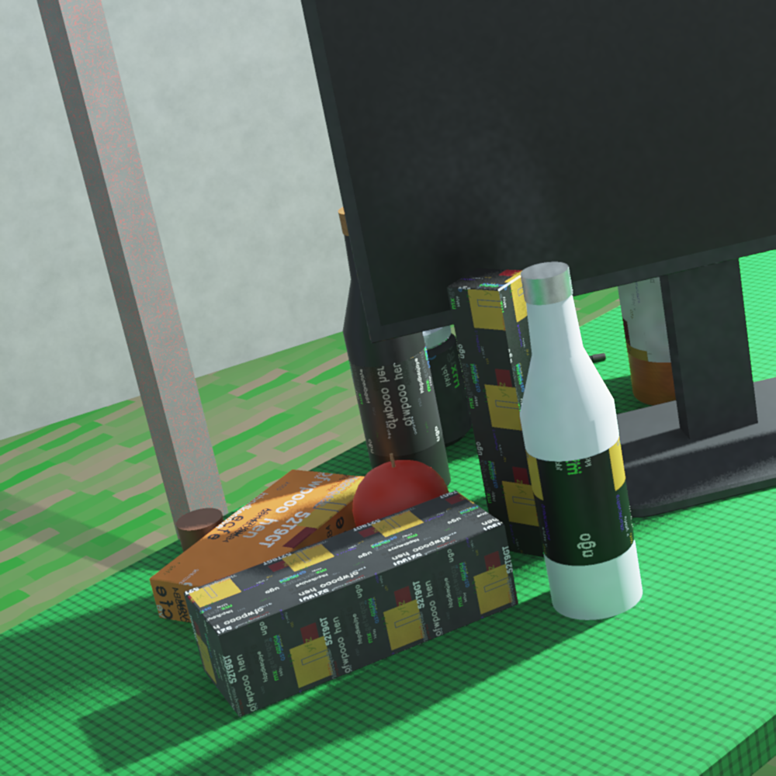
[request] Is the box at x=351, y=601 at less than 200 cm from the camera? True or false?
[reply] True.
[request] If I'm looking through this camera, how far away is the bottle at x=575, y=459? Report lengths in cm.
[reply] Depth: 105.5 cm.
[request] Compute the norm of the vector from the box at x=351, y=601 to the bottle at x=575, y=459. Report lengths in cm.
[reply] It's about 16.9 cm.
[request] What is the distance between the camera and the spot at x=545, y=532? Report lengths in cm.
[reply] That's 109.3 cm.
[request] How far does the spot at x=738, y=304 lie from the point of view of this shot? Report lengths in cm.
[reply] Roughly 126.6 cm from the viewpoint.
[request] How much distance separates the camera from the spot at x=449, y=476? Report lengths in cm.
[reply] Close to 133.1 cm.
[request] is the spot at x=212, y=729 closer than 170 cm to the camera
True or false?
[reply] True.
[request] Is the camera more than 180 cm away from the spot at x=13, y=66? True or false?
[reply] True.
